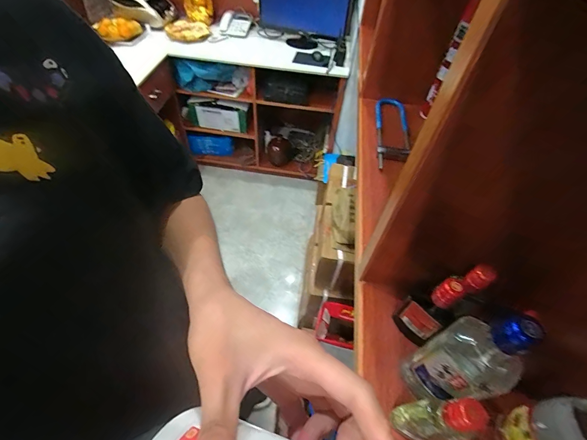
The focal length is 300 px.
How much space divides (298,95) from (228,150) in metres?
0.83

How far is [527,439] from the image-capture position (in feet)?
1.15

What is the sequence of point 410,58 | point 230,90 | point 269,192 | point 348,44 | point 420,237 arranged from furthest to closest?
point 269,192
point 230,90
point 348,44
point 410,58
point 420,237

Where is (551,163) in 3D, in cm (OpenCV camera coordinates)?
(28.5, -6.2, 33.1)

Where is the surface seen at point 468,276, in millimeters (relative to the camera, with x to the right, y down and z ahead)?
(235, 75, 402)

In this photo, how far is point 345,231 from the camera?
0.96 m

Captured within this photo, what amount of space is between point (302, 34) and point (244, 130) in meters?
0.65

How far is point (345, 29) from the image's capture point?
159.0cm

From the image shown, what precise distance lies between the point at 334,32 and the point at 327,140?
2.290ft

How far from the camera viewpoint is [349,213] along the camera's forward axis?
38.04 inches

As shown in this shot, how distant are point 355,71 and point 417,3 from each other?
700 mm

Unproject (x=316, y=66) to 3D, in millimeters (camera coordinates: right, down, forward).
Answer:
(125, -818, 1590)

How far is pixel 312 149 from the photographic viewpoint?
2.22 metres

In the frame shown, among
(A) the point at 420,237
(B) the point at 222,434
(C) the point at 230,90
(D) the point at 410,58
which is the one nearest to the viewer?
(B) the point at 222,434

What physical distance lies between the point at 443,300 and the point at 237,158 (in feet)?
6.81

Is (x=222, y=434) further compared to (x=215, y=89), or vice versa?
(x=215, y=89)

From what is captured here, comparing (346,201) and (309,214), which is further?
(309,214)

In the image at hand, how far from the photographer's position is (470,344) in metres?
0.32

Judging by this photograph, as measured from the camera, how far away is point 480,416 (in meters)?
0.28

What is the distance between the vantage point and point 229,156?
2302 millimetres

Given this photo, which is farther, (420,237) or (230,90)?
(230,90)

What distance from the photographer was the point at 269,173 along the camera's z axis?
7.260 feet

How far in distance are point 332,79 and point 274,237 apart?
996mm
